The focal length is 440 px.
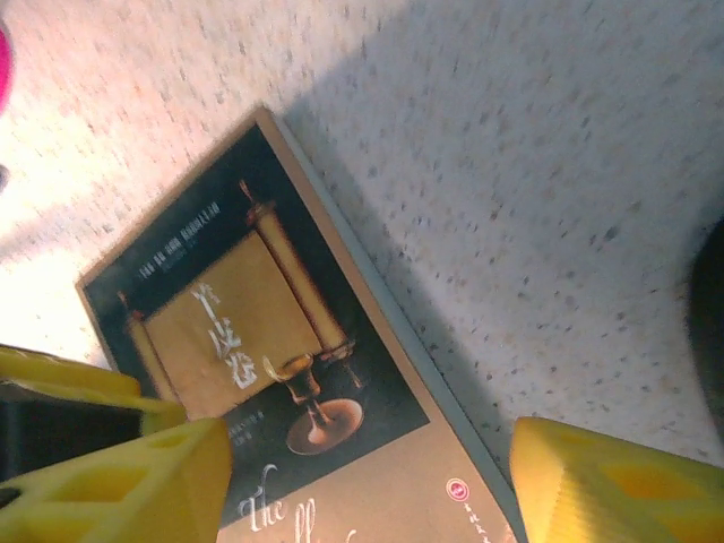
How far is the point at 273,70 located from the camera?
20.8 cm

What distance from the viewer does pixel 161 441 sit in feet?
0.26

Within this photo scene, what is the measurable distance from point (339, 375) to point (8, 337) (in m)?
0.24

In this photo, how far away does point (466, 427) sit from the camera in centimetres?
16.7

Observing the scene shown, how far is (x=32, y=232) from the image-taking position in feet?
0.88

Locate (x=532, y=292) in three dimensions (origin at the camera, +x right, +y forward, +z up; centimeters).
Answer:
(6.3, 16.6, -0.6)

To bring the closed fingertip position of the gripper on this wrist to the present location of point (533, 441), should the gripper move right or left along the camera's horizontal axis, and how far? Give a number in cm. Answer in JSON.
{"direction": "right", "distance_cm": 3.0}

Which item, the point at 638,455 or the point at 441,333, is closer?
the point at 638,455

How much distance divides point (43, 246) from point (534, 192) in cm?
27.6

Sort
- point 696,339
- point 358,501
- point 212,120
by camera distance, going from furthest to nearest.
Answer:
point 212,120
point 358,501
point 696,339

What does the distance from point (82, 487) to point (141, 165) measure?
206 mm

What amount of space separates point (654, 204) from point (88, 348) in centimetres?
28.3

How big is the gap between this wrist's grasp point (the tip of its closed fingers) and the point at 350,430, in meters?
0.08

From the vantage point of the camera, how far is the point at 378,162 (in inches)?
7.42

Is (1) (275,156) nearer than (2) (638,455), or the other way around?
(2) (638,455)

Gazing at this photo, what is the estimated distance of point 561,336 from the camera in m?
0.16

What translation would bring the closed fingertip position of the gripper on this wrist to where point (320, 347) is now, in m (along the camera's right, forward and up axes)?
(-0.018, 0.084, 0.006)

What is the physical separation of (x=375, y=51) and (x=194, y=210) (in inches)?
4.18

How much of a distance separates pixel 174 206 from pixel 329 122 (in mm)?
81

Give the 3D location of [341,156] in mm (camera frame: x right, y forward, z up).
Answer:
(-10, 195, 52)

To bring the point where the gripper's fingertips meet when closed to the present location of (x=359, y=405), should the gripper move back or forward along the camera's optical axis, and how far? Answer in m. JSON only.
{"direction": "forward", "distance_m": 0.077}

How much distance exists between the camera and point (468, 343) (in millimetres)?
174

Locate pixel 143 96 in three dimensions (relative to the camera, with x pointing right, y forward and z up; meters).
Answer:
(-0.119, 0.237, 0.097)

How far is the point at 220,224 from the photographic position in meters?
0.19

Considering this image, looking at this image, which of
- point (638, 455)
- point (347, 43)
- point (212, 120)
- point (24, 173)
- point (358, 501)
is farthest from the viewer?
point (24, 173)

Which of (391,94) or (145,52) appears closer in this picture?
(391,94)

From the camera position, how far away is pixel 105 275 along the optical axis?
0.22 m
